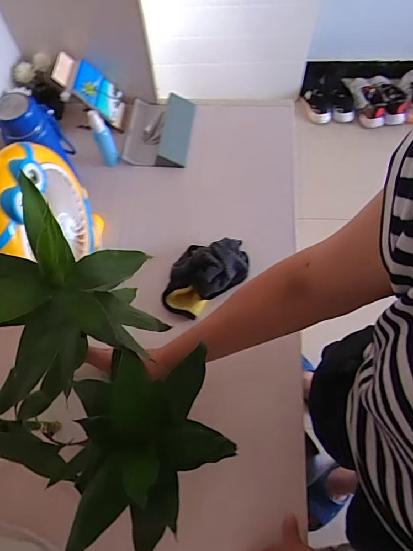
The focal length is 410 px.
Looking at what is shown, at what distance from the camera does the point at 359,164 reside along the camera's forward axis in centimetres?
180.0

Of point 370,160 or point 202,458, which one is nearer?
point 202,458

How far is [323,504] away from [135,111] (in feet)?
3.745

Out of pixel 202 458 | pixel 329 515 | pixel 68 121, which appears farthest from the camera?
pixel 329 515

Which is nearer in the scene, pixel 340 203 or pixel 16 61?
pixel 16 61

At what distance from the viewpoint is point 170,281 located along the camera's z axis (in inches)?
27.47

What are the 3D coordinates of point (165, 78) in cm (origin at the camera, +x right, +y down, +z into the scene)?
(-17.8, -85.4, 177.4)

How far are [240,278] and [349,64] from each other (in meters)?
1.637

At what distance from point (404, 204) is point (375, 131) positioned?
1.729m

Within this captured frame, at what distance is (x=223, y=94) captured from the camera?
1.918m

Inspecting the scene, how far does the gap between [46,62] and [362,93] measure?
1.474m

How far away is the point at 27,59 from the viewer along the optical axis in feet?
2.636

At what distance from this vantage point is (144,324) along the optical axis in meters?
0.382

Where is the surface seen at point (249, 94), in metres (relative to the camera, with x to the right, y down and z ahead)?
(0.205, -0.855, 1.937)

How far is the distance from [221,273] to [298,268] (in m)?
0.234

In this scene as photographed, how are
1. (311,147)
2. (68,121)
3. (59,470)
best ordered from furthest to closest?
(311,147)
(68,121)
(59,470)

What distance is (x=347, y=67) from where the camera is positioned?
1.878 m

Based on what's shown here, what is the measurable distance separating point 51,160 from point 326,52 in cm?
164.8

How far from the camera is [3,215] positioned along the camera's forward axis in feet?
1.593

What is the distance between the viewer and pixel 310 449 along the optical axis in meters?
0.889

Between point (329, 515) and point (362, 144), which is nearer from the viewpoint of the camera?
point (329, 515)

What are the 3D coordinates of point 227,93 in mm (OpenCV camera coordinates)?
(97, -856, 1923)

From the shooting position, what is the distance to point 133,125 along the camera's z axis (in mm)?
862
